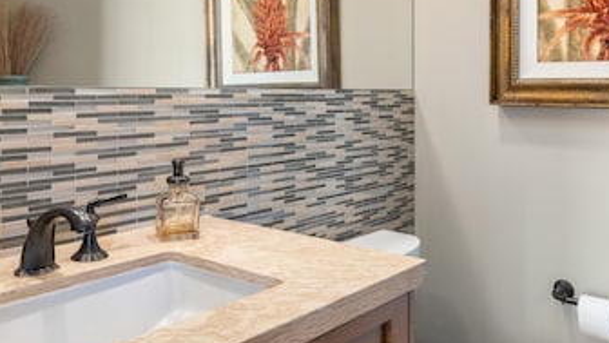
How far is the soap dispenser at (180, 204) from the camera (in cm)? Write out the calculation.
Opposite edges: (177, 158), (177, 240)
True size ≈ 15.6 cm
Size in the image = 240 − 158 = 82 px
Focal length ≈ 590 px
Depth = focal length × true size ÷ size in the image = 590 × 15.6 ÷ 82 = 112.2 cm
